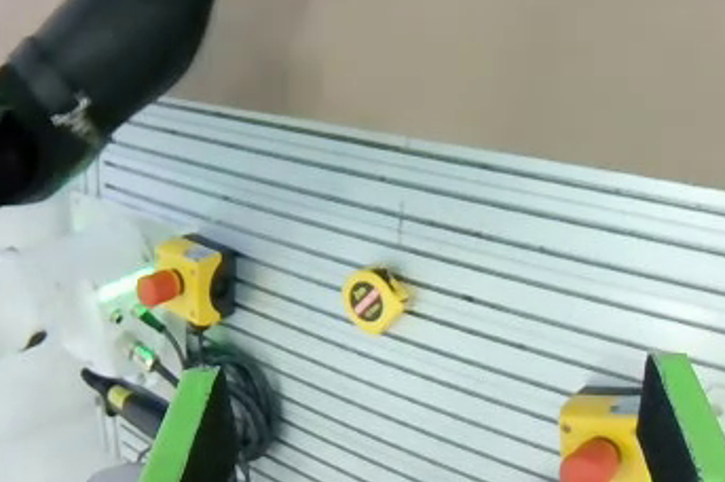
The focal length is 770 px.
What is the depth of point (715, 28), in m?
0.39
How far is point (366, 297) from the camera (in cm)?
70.7
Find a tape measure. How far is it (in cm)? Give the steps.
Location: (375, 297)
Opposite edges: (351, 275), (393, 317)
Apparent size = sqrt((393 - 351)**2 + (317 - 275)**2) = 59 px
Physical size ~ 5.5 cm
Distance from the camera = focal length * physical size / apparent size = 770 * 5.5 / 59 = 71.8 cm
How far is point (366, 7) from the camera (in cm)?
51.4
